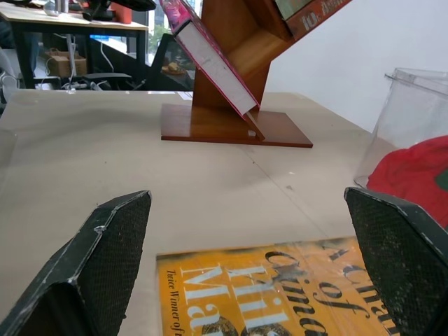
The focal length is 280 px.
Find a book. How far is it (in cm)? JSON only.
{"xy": [190, 33], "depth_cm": 31.9}
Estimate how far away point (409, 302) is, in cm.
6.8
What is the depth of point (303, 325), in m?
0.210
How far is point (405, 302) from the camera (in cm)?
6.9
